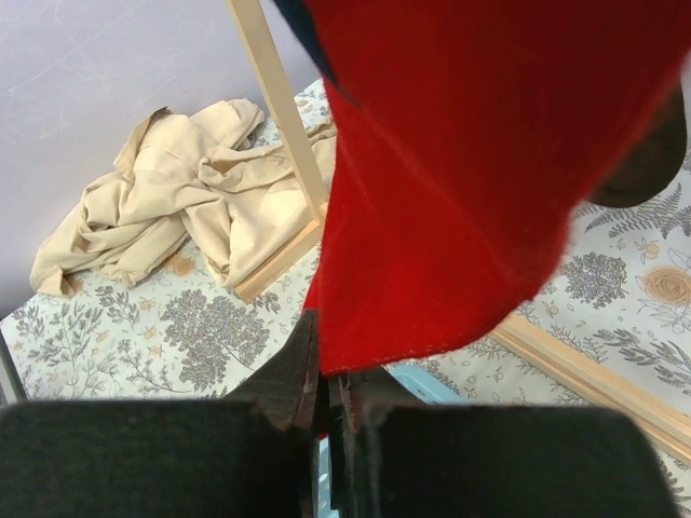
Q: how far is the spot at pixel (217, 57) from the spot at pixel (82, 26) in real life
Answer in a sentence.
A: The segment joining the spot at pixel (82, 26) and the spot at pixel (217, 57) has a length of 19.4 cm.
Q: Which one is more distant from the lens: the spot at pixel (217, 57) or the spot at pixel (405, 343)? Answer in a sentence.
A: Of the spot at pixel (217, 57) and the spot at pixel (405, 343), the more remote from the camera is the spot at pixel (217, 57).
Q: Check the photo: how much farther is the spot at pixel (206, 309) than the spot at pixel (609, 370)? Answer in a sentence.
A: Seen from the camera, the spot at pixel (206, 309) lies further off than the spot at pixel (609, 370) by about 18.6 cm.
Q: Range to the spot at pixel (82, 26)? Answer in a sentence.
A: The camera sees the spot at pixel (82, 26) at a depth of 57.2 cm.
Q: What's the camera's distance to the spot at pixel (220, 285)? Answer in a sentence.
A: In this image, the depth of the spot at pixel (220, 285) is roughly 50.8 cm.
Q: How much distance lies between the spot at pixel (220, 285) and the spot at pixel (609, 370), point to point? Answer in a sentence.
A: The 3D distance between the spot at pixel (220, 285) and the spot at pixel (609, 370) comes to 37.2 cm.
